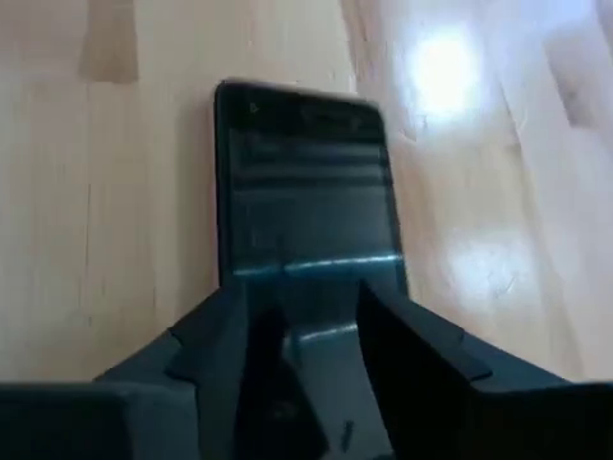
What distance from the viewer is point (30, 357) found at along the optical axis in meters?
0.109

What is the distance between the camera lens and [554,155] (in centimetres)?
23.7

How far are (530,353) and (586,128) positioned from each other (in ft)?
0.490

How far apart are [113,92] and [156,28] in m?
0.033

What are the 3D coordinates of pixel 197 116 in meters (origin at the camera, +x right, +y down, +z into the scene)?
(-0.040, -0.042, 0.150)

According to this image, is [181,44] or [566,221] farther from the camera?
[566,221]

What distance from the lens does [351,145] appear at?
0.545 feet

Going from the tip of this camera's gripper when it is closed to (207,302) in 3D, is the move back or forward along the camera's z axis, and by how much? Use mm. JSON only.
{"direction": "back", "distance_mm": 23}

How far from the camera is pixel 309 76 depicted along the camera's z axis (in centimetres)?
17.8

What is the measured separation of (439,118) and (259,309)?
0.135 m

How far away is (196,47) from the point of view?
0.158m

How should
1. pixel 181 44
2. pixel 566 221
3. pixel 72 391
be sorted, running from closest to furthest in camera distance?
pixel 72 391 → pixel 181 44 → pixel 566 221

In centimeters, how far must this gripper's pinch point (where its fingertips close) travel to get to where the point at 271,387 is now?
3.6

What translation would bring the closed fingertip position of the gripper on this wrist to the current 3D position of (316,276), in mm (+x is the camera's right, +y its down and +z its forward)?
(1, -3, 33)

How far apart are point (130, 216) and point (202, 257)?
2.7cm

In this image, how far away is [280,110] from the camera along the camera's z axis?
0.508ft

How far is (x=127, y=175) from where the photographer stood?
0.134 meters

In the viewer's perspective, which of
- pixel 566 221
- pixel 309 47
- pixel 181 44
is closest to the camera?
pixel 181 44

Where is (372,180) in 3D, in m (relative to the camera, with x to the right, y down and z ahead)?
(0.025, -0.019, 0.166)

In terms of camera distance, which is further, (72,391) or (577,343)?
(577,343)

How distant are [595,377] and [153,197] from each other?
0.214 m

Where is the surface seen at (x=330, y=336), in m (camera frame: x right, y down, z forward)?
(0.008, 0.036, 0.139)

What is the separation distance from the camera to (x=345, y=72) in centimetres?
18.7

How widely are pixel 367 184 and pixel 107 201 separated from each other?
3.72 inches

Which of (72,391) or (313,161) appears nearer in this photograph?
(72,391)

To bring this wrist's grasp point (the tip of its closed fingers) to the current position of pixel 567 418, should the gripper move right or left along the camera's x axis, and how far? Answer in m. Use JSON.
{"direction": "right", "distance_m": 0.024}

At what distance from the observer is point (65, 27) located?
13.8 centimetres
